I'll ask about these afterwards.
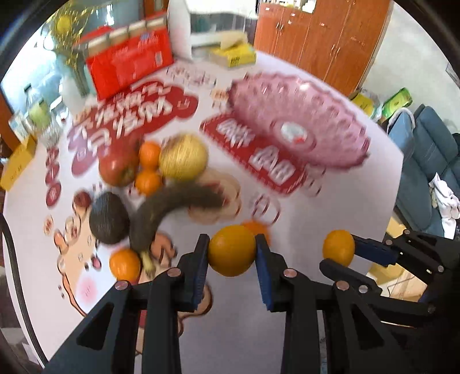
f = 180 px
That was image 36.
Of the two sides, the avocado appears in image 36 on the left.
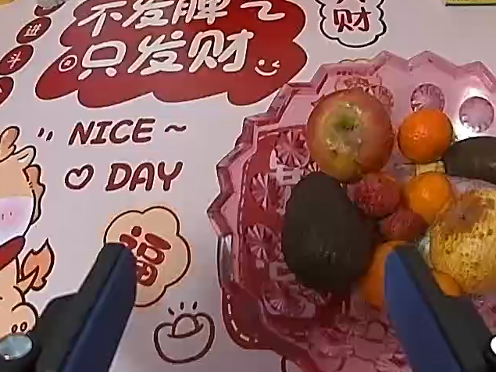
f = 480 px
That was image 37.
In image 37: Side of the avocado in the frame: right.
